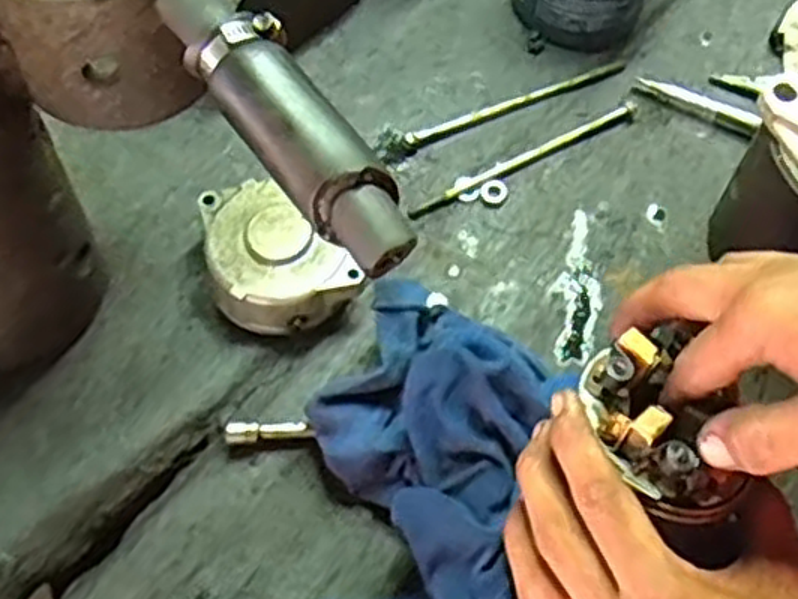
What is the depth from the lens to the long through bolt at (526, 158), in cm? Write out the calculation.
Edge pixels: (410, 218), (635, 114)
True size across the view ~ 15.5 cm
Size in pixels = sqrt((635 - 410)**2 + (218 - 114)**2) = 248 px
Focal length ~ 930 px
Distance from the camera = focal length * true size / size in pixels = 930 * 15.5 / 248 = 58.1 cm
